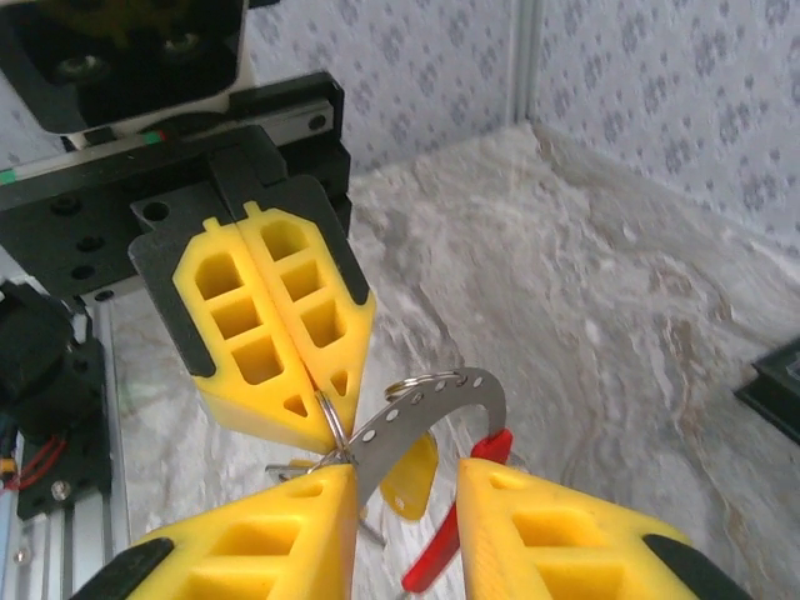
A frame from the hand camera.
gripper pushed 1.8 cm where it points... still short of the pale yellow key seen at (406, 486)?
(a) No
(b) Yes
b
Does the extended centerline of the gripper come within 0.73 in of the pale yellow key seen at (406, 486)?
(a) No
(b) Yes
a
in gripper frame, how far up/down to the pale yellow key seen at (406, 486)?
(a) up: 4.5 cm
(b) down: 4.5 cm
b
